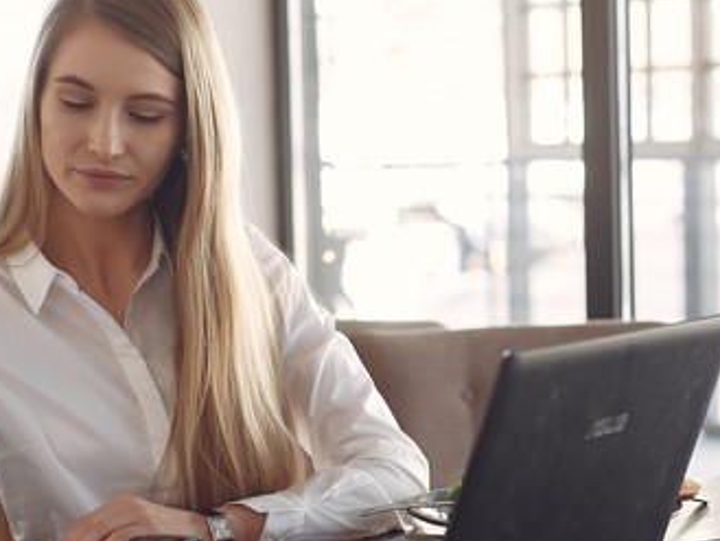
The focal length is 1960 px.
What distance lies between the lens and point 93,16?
207 cm

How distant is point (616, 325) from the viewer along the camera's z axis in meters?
2.90

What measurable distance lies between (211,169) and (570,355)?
0.82 m

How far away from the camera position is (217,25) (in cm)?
479

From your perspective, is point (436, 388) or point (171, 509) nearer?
point (171, 509)

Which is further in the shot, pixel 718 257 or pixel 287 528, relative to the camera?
pixel 718 257

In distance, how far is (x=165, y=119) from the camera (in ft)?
6.84

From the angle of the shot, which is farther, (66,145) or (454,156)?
(454,156)

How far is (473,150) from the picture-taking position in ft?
14.2

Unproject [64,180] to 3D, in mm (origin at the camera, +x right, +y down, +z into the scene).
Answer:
(-307, -93, 2040)

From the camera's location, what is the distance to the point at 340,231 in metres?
4.79

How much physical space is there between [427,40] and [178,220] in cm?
238

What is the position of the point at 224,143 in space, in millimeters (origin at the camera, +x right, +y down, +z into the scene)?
(-147, -137, 2126)

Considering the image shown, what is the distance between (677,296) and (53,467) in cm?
198

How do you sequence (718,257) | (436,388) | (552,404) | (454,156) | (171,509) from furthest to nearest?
(454,156), (718,257), (436,388), (171,509), (552,404)

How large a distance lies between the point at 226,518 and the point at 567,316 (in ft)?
7.39

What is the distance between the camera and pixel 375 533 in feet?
6.46

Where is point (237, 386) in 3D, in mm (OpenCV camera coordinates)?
(-131, 124, 2087)

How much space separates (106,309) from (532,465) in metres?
0.82

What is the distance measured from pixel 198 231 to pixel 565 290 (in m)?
2.04

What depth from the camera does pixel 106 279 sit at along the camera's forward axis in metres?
2.13

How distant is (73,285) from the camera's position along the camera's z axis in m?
2.07

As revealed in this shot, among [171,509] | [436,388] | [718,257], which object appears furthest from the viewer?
[718,257]
